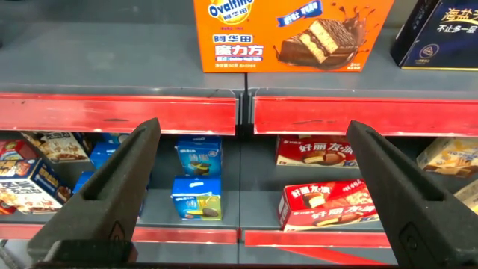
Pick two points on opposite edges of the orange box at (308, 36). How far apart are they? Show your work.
True size ≈ 17.1 cm
Edges: (198, 36), (377, 36)
Apparent size = 377 - 198 = 179 px
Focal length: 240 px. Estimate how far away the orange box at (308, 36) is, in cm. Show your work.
Depth = focal length * true size / apparent size = 240 * 17.1 / 179 = 22.9 cm
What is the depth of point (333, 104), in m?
0.242
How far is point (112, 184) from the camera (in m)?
0.082
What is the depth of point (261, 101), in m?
0.241
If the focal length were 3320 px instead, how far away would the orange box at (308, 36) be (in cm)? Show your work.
Depth = focal length * true size / apparent size = 3320 * 17.1 / 179 = 317.2 cm
